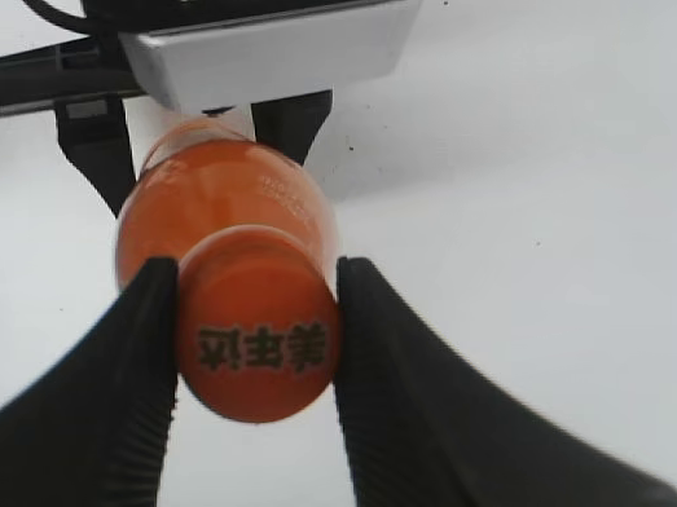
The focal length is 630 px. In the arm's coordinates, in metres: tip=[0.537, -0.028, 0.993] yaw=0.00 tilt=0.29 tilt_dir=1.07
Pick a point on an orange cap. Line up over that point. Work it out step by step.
Orange cap: pixel (256, 340)
Going straight down, the gripper lands at: (260, 306)
Offset right in the picture ≈ -0.002 m
Offset up in the picture ≈ -0.003 m
Picture right, in the arm's axes = (cos(yaw), sin(yaw)) = (cos(0.00), sin(0.00)) = (1.000, 0.000)
Picture up, in the arm's axes = (-sin(yaw), cos(yaw)) = (0.000, 1.000)
Move = offset right · picture right + offset up · picture up = -0.002 · (1.000, 0.000) + (-0.003) · (0.000, 1.000) = (-0.002, -0.003) m
New position = tip + move = (0.537, -0.028) + (-0.002, -0.003) = (0.535, -0.031) m
Distance to move = √((-0.002)² + (-0.003)²) = 0.004 m
Already lined up (within 0.02 m)? 0.004 < 0.02, so yes
